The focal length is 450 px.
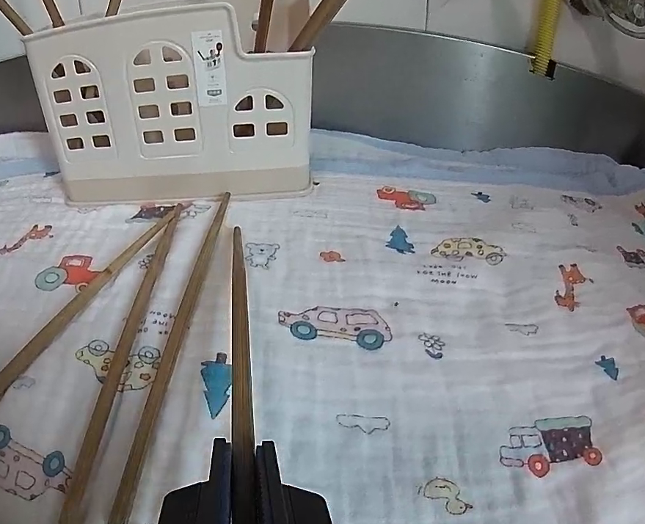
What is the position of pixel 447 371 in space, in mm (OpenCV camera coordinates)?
(61, 49, 204)

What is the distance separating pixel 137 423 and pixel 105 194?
20.5cm

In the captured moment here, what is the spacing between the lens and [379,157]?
0.39 m

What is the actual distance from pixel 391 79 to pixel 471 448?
13.23 inches

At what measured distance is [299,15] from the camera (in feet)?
0.95

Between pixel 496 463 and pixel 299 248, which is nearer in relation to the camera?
pixel 496 463

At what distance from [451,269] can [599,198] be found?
0.832ft

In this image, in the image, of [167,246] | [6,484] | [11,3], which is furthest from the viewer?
[11,3]

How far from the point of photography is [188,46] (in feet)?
0.81

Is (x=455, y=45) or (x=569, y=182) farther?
(x=569, y=182)

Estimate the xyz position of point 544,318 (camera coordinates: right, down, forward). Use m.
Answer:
(0.131, 0.027, 0.241)

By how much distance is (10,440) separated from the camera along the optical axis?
0.15 metres

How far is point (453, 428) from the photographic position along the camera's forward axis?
7.04 inches

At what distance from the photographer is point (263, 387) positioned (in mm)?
189

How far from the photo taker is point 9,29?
1.136 ft

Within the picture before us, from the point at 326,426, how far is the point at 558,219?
27.5cm

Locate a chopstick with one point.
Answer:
[239,356]

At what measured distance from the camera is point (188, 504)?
0.08 metres
